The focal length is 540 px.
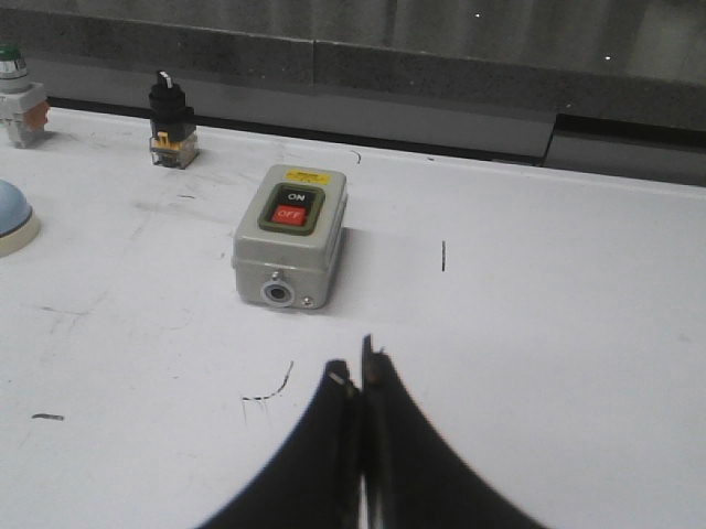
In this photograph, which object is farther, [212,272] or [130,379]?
[212,272]

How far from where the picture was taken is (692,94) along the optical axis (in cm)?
45.1

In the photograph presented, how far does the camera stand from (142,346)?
1.006 ft

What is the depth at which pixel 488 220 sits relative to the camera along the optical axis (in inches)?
17.31

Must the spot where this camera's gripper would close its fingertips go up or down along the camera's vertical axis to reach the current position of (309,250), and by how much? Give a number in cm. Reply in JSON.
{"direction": "up", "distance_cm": 3.3}

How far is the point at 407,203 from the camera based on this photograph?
0.453 m

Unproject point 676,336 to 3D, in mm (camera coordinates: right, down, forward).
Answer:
(206, 53, 345)

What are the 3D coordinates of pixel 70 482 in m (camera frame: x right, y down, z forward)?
(-0.123, 0.101, 0.241)

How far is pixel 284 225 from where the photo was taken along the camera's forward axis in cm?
31.9

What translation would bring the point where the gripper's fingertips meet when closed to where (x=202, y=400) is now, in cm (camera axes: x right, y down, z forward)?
(-7.9, 4.5, 16.4)

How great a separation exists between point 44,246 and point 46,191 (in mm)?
75

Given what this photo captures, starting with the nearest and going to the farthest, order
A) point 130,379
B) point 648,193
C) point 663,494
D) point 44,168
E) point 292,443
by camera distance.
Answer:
point 292,443 → point 663,494 → point 130,379 → point 44,168 → point 648,193

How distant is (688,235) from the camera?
0.442 m

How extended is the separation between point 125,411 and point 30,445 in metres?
0.042

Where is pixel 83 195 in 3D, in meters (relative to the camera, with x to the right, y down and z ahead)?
(-0.207, -0.044, 0.426)

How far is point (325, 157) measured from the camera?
50.9 centimetres

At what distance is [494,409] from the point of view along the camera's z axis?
11.39 inches

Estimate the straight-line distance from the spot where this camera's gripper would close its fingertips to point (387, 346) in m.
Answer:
0.207

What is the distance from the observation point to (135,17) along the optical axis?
1.613 ft

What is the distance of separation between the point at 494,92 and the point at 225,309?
30.3 cm

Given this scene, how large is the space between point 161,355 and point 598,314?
0.893 ft

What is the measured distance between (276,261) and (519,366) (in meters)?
0.153

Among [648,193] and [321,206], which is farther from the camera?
[648,193]

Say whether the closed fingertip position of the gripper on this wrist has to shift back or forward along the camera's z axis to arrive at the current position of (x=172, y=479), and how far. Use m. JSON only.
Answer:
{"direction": "forward", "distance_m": 0.129}

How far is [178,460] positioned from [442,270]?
213 millimetres

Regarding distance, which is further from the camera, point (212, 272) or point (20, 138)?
point (20, 138)

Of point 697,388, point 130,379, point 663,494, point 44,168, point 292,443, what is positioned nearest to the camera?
point 292,443
